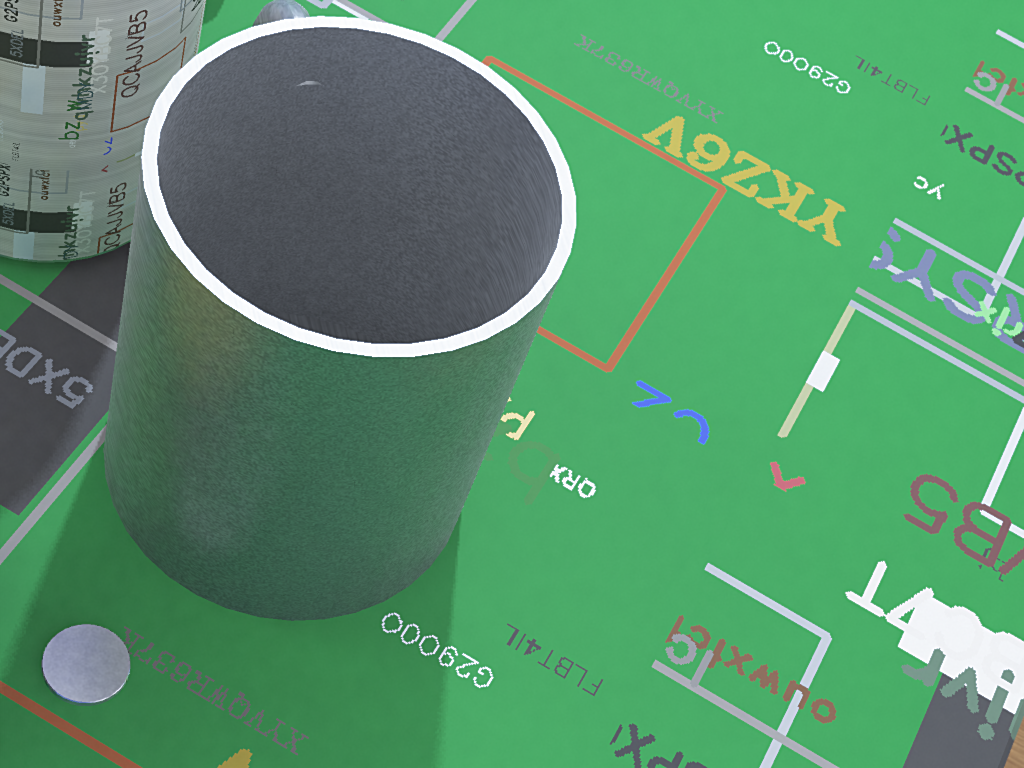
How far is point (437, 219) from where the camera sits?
475mm

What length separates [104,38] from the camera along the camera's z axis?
1.470 feet

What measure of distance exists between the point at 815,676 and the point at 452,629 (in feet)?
0.31

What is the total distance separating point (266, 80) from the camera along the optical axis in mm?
439

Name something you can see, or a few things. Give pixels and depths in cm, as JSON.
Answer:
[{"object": "mug", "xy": [337, 241], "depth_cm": 49.4}]

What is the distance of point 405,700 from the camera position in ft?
1.54

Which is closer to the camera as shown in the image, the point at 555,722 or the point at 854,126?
the point at 555,722

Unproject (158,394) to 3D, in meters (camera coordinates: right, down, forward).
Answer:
(-0.076, 0.002, 0.424)

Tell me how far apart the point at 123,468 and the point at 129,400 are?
0.087 ft

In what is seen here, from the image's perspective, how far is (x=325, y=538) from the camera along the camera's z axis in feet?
1.45

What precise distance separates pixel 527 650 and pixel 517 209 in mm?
112

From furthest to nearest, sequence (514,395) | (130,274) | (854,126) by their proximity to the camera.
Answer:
1. (854,126)
2. (514,395)
3. (130,274)

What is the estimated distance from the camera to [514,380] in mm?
435

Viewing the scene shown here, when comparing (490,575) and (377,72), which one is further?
(490,575)

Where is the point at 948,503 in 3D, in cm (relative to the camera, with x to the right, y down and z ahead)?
(12.0, 3.3, 54.1)

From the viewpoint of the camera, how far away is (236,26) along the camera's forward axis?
579 mm

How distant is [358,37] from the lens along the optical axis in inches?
17.18

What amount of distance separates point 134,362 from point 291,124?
0.07 metres
